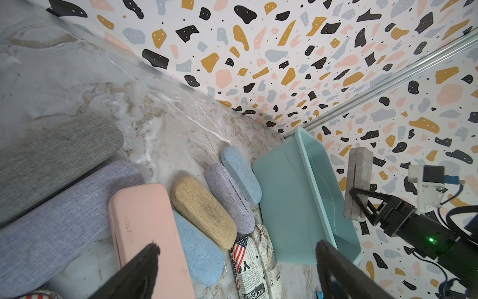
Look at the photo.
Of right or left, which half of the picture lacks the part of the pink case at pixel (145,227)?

right

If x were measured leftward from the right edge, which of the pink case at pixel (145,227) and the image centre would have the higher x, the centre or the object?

the object

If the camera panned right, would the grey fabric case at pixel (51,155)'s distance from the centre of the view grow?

yes

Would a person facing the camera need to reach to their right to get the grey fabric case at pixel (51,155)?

yes

